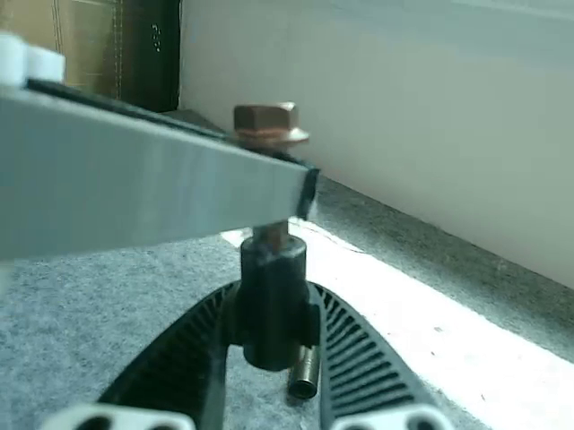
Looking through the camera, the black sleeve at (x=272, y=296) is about 106 millimeters away.
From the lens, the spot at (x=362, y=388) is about 83 millimeters away.
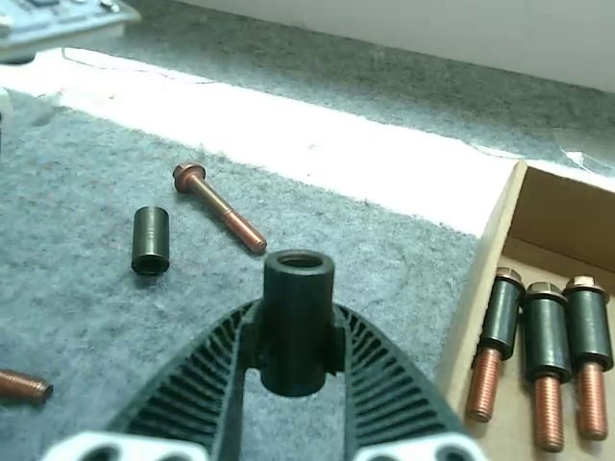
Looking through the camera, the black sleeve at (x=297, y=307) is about 115 millimeters away.
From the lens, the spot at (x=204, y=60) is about 379 millimeters away.
